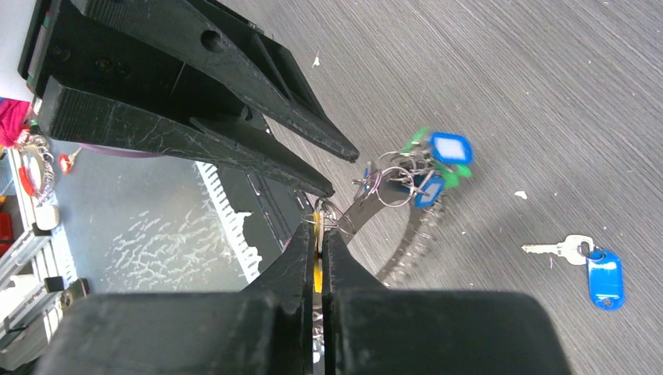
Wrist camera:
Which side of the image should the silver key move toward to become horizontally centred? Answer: Left
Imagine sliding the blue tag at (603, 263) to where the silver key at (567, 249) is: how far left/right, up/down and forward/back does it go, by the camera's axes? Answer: Left 2.0 centimetres, up 0.9 centimetres, forward 1.5 centimetres
